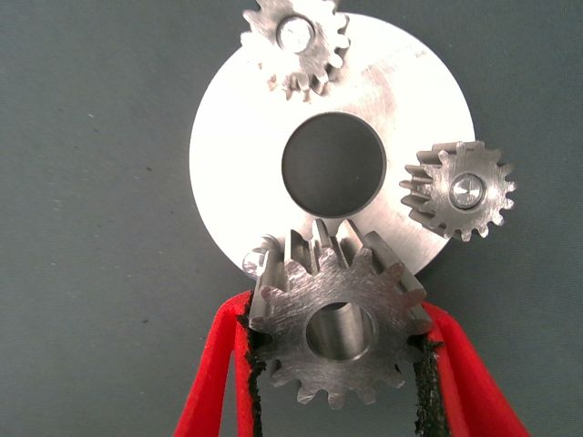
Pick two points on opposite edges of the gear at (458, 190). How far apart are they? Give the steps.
Physical size ≈ 4.0 cm
Edges: (454, 143), (464, 240)
Size in the image = √((464 - 454)² + (240 - 143)²) = 98 px
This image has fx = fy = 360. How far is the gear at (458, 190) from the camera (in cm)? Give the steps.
Depth = focal length × physical size / size in the image = 360 × 4.0 / 98 = 14.7 cm
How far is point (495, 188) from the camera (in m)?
0.142
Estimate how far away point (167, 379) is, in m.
0.189
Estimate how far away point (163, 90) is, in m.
0.163
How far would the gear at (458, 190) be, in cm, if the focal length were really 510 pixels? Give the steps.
Depth = focal length × physical size / size in the image = 510 × 4.0 / 98 = 20.8 cm
